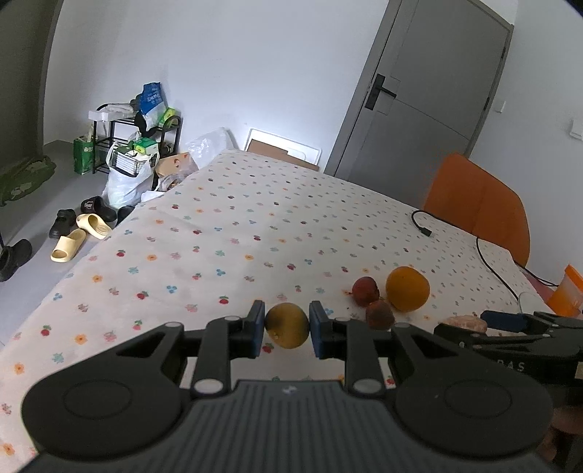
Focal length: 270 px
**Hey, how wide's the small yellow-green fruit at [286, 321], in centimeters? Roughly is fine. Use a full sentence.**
The small yellow-green fruit at [286, 321] measures 2 cm across.

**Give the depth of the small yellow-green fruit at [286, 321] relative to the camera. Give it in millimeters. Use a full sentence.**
The distance from the camera to the small yellow-green fruit at [286, 321] is 133 mm.

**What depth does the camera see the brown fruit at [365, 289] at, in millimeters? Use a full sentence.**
The z-distance from the camera to the brown fruit at [365, 289] is 214 mm.

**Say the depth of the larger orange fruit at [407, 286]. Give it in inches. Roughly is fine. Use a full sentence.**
The larger orange fruit at [407, 286] is at a depth of 9 in.

